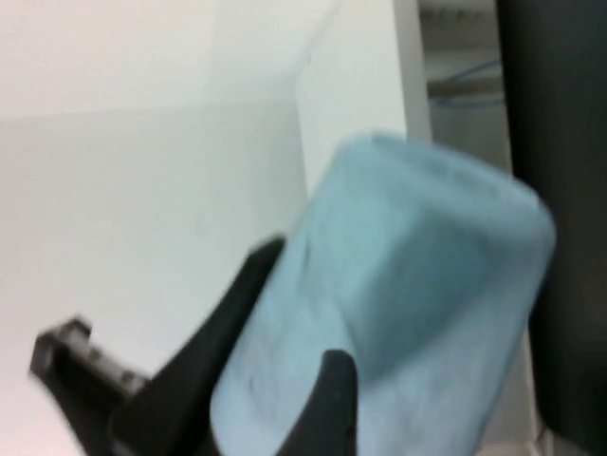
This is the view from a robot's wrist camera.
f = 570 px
Q: Which is closer to the camera if you compare the surface at (x=23, y=123) and the surface at (x=333, y=27)? Tell me briefly.
A: The surface at (x=333, y=27), I think.
Q: Can you tell if the surface at (x=579, y=327) is closer to the camera than the surface at (x=135, y=68)? Return a boolean.
A: True
Q: Along the viewing direction, how far away is the surface at (x=54, y=305)? Tell me briefly.
A: About 1050 millimeters.
Q: Which is the far one, the surface at (x=599, y=93) or the surface at (x=100, y=30)? Answer in a sentence.
A: I think the surface at (x=100, y=30).
